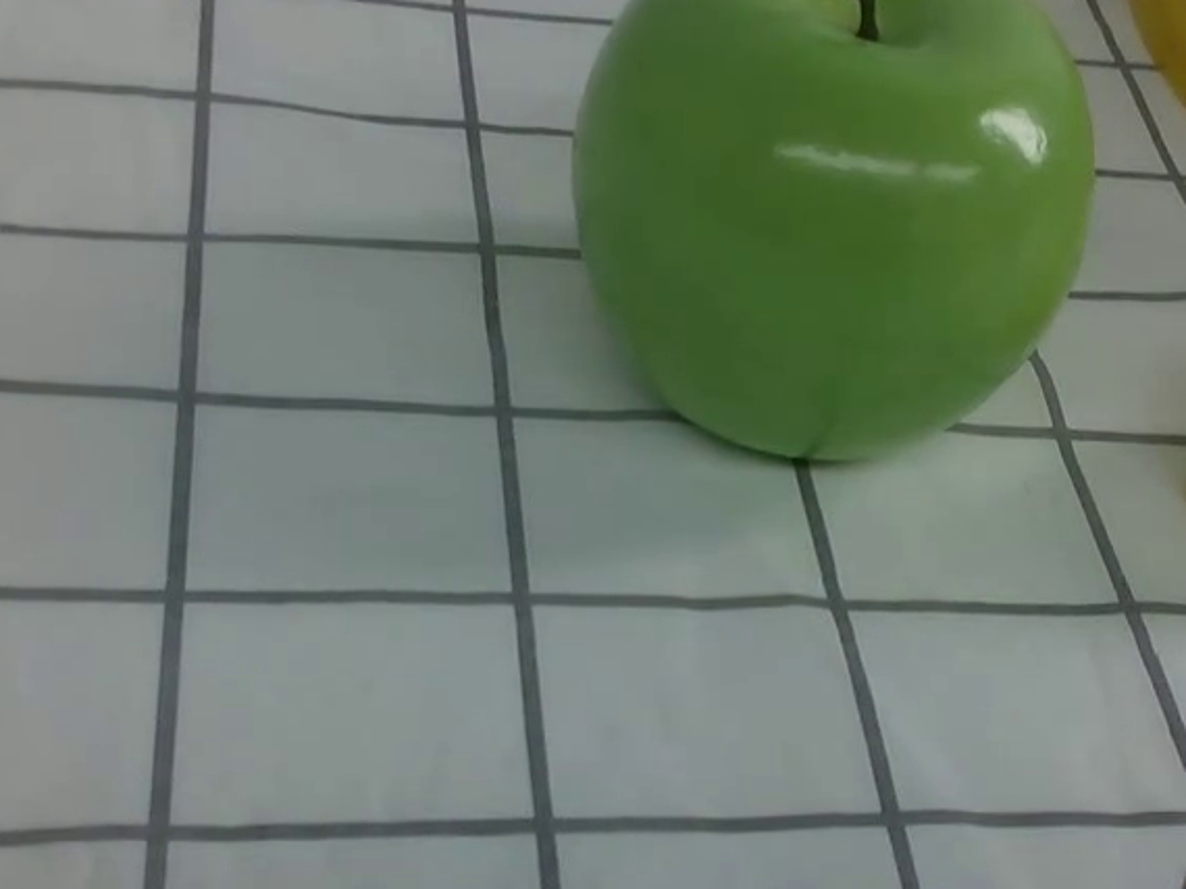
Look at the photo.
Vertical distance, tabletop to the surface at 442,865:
0 mm
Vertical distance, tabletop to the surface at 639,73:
57 mm
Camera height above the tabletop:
204 mm
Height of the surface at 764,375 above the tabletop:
24 mm
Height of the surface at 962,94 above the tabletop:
67 mm
